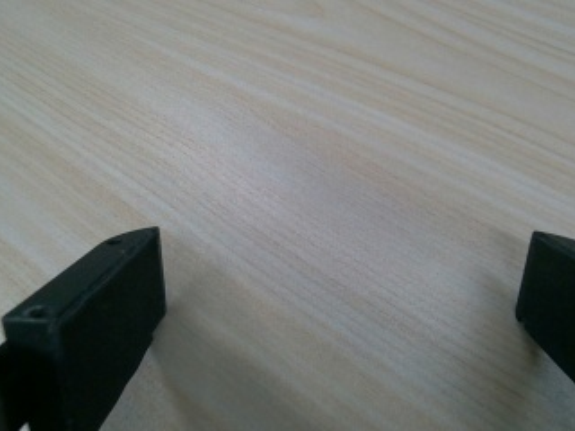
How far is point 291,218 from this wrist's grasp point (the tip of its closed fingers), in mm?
13

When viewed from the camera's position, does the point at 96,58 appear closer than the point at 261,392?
No

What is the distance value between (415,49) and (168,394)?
0.138 metres

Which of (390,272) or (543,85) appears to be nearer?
(390,272)

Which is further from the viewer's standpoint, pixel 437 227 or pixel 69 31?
pixel 69 31

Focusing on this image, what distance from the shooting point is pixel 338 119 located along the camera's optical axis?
12.8 cm

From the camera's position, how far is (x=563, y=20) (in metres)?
0.148

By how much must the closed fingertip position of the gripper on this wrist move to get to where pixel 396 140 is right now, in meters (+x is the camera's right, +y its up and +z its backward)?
(0.022, 0.030, -0.012)

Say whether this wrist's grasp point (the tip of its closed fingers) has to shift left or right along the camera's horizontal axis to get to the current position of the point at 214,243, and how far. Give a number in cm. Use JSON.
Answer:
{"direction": "left", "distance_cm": 3.3}

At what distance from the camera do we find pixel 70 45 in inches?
5.84

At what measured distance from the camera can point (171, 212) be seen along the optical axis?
114 mm

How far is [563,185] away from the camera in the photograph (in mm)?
115

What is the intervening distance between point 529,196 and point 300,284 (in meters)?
0.073

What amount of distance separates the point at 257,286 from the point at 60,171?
0.072m

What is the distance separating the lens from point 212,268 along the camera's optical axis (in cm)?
10.6

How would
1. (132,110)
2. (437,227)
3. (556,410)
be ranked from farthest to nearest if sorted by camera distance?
(132,110) > (437,227) > (556,410)

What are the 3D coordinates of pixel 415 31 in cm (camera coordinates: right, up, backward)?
(4.9, 7.1, -14.8)

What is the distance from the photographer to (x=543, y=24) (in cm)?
14.8

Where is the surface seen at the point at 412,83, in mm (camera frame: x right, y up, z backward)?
(44, 46, -135)

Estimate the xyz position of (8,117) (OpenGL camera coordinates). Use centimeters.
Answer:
(-9.3, 3.3, -13.3)

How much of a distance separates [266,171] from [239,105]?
0.029 metres

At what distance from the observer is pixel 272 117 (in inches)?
5.11

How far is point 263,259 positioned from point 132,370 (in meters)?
0.048

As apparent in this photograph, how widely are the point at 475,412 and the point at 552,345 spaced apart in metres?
0.025

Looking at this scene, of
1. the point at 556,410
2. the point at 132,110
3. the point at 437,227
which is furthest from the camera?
the point at 132,110

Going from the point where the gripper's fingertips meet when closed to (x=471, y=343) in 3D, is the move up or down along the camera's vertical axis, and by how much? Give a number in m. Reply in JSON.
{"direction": "down", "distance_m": 0.025}

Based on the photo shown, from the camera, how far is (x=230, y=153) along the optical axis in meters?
0.124
